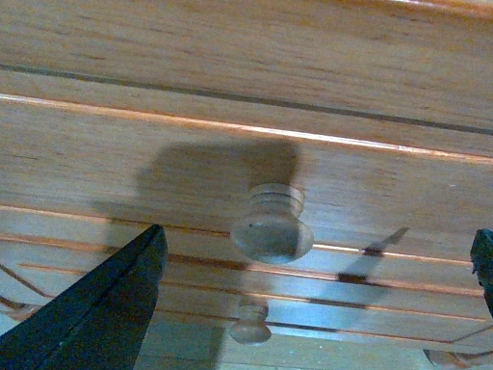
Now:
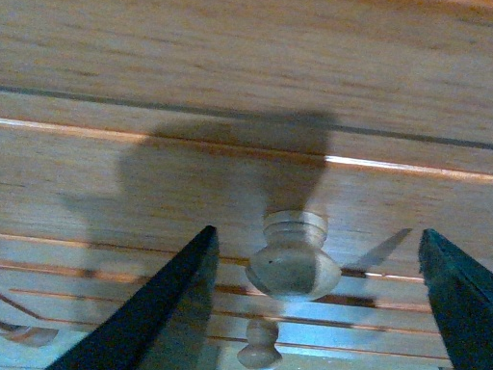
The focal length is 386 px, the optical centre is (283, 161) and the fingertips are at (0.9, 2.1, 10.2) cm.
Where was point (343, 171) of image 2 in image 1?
[312, 146]
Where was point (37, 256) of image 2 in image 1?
[47, 230]
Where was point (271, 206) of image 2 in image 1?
[254, 179]
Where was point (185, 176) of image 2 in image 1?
[178, 151]
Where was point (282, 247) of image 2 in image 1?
[261, 213]
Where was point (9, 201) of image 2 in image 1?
[23, 174]
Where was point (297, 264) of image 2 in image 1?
[274, 227]
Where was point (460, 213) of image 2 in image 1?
[419, 187]
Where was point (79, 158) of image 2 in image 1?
[87, 133]
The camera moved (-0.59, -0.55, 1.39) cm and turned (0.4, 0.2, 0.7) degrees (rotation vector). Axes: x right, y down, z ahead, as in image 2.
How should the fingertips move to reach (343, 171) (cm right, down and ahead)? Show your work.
Match in image 1: (312, 146)
Lens distortion: small
With the camera's turn undone = (312, 146) rotated by (-0.4, -0.2, -0.7) degrees = (310, 148)
Disparity in x = 310 - 343 = -33 px
Pixels from centre = 310 - 283 = 27 px
Depth = (focal length · move right - pixels from centre · move ahead) / disparity = (386 · (-0.59) - 27 · 1.39) / (-33) = (-227.74 - 37.53) / (-33) = -265.27 / (-33) = 8.0 cm
Right of the camera = (x - centre x) · depth / focal length = (343 - 283) · 8.0 / 386 = 1.2 cm
Down from the camera = (y - centre y) · depth / focal length = (171 - 161) · 8.0 / 386 = 0.2 cm
Offset = (right, down, depth) - fingertips = (1.2, 0.2, 8.0) - (0.9, 2.1, 10.2) = (0.3, -1.9, -2.2) cm
Between the fingers? no
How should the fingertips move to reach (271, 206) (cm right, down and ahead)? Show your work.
Match in image 1: (254, 179)
Lens distortion: small
With the camera's turn undone = (254, 179) rotated by (-0.4, -0.2, -0.7) degrees = (253, 182)
Disparity in y = 182 - 206 = -24 px
Pixels from centre = 182 - 161 = 21 px
Depth = (focal length · move down - pixels from centre · move ahead) / disparity = (386 · (-0.55) - 21 · 1.39) / (-24) = (-212.3 - 29.19) / (-24) = -241.49 / (-24) = 10.1 cm
Right of the camera = (x - centre x) · depth / focal length = (271 - 283) · 10.1 / 386 = -0.3 cm
Down from the camera = (y - centre y) · depth / focal length = (206 - 161) · 10.1 / 386 = 1.2 cm
Offset = (right, down, depth) - fingertips = (-0.3, 1.2, 10.1) - (0.9, 2.1, 10.2) = (-1.2, -0.9, -0.1) cm
Between the fingers? yes
